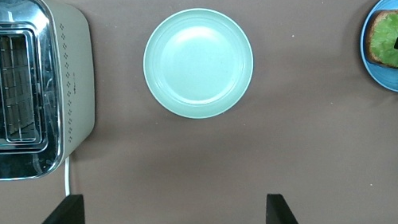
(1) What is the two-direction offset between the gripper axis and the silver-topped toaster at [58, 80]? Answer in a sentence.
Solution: Shift 0.169 m left and 0.045 m up.
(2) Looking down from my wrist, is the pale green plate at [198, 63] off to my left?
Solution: Nope.
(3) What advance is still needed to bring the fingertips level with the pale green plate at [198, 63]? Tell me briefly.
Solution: 0.419 m more.
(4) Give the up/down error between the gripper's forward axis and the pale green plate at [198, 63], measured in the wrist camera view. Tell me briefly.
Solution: Approximately 0.064 m up.
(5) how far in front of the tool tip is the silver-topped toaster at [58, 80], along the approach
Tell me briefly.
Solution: Approx. 0.241 m.
